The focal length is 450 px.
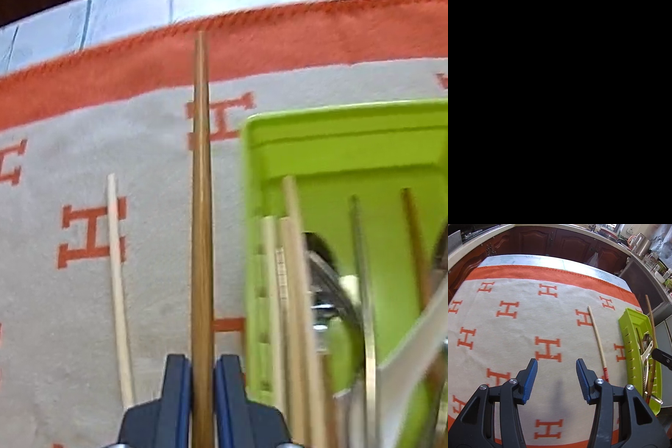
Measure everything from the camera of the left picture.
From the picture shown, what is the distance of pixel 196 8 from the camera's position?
0.363 m

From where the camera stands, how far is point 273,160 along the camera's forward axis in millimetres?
240

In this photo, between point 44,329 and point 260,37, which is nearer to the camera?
point 44,329

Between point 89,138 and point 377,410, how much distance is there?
250 mm

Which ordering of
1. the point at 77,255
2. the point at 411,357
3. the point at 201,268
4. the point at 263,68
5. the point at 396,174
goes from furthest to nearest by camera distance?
the point at 263,68
the point at 77,255
the point at 396,174
the point at 411,357
the point at 201,268

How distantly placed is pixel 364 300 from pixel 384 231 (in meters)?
0.047

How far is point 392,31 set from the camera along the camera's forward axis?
0.980ft

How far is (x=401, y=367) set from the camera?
174 millimetres

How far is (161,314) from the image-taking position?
0.757 ft

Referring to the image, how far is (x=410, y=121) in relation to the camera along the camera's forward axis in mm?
215

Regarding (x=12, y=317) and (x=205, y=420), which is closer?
(x=205, y=420)

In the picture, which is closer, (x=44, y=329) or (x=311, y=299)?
(x=311, y=299)

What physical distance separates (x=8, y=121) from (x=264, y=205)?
24.0 cm

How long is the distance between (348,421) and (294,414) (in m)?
0.025

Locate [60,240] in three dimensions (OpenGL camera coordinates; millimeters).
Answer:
(-102, -9, -268)

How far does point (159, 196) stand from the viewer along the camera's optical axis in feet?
0.877

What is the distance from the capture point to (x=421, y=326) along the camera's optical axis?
0.172 metres

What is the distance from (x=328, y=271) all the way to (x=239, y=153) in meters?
0.101

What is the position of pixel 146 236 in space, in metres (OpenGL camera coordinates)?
(-0.044, -0.007, -0.256)

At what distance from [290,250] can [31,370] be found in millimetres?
159

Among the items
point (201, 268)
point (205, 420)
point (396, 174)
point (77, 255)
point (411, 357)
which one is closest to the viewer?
point (205, 420)

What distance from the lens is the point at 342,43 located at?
30.1cm

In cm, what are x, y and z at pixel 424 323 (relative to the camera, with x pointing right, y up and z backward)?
(8.4, -4.0, -17.2)
